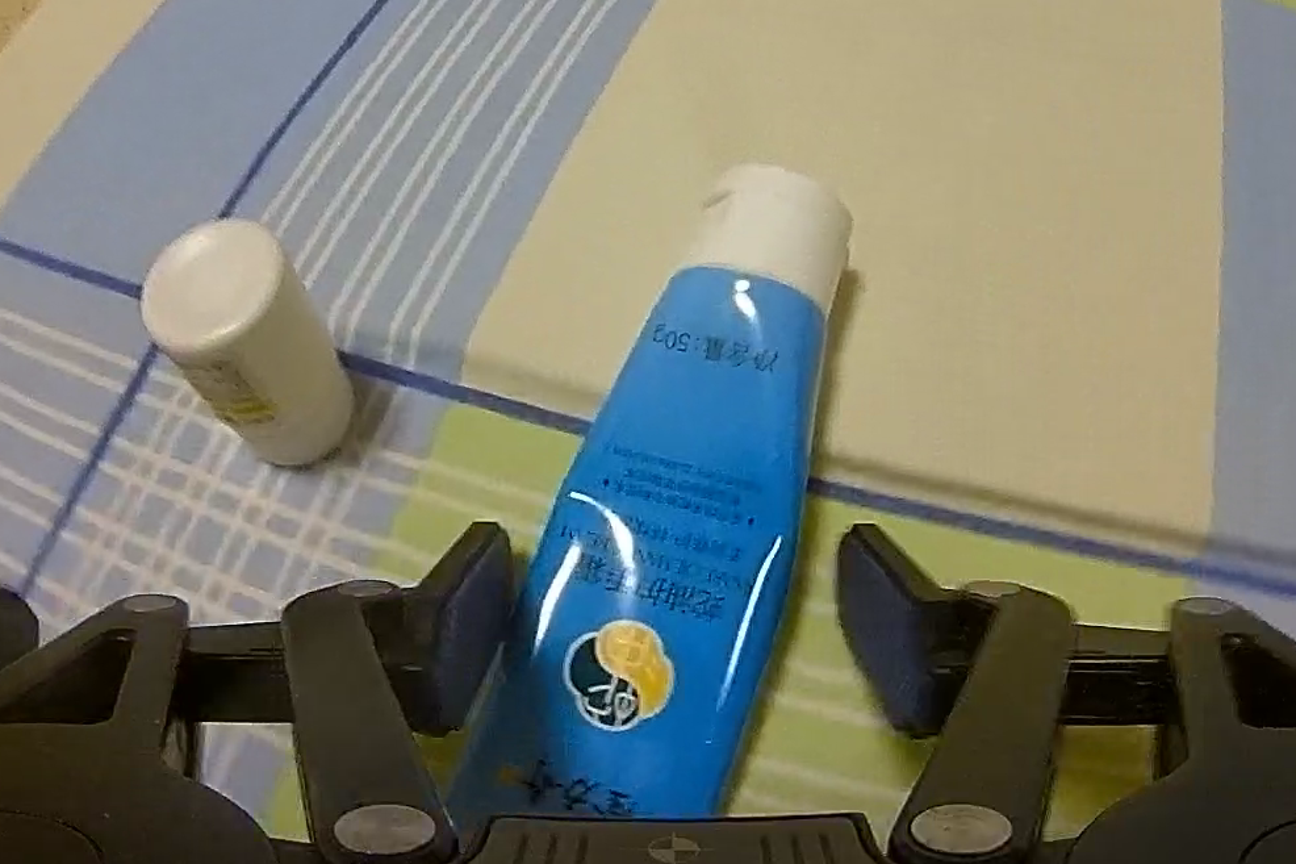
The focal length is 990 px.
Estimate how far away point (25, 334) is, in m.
0.201
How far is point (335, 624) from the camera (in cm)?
8.8
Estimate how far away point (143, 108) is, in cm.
23.7
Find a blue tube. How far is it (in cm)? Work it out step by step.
Position in the image: (715, 401)
Edges: (569, 470), (801, 523)
Size in pixels = √((801 − 569)² + (523 − 470)²) = 238 px
Actual size ≈ 3.9 cm
Distance = focal length × actual size ÷ size in pixels = 990 × 3.9 ÷ 238 = 16.2 cm
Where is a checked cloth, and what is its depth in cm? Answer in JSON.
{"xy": [939, 59], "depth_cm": 22.6}
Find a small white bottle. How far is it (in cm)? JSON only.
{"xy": [249, 362], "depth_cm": 15.2}
